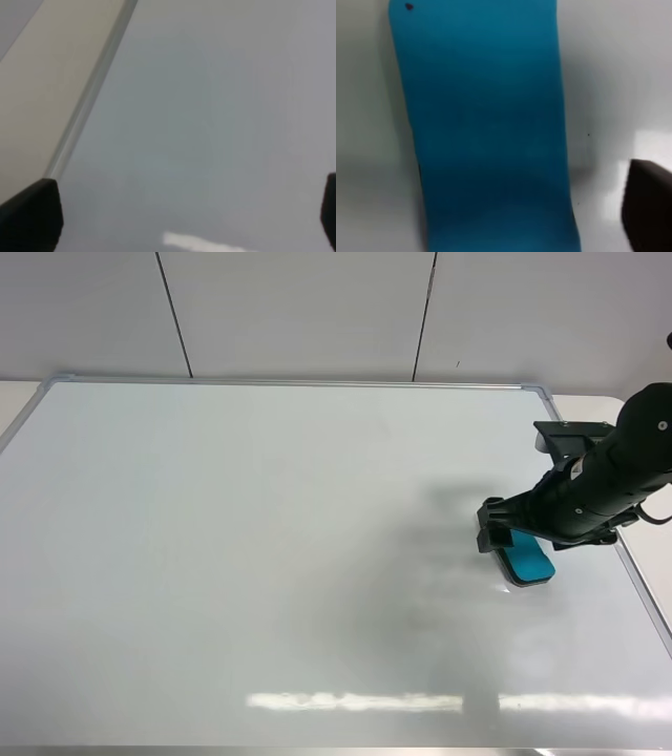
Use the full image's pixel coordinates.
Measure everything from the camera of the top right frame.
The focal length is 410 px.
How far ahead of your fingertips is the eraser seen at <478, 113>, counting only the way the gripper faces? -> The eraser seen at <478, 113>: 2.5 cm.
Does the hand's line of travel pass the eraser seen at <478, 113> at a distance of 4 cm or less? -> Yes.
